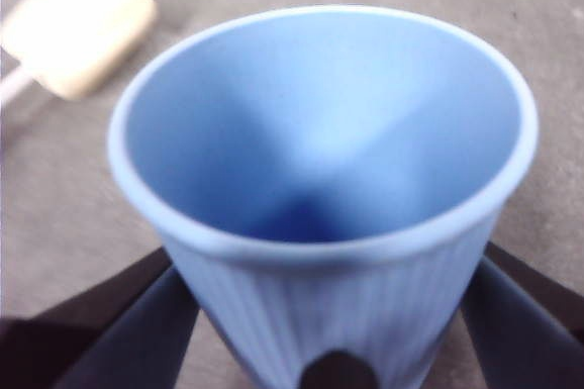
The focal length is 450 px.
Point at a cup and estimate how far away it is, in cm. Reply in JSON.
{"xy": [321, 159], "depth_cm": 13.4}
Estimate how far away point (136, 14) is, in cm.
25.6
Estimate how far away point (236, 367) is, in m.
0.16
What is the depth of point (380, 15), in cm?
11.0
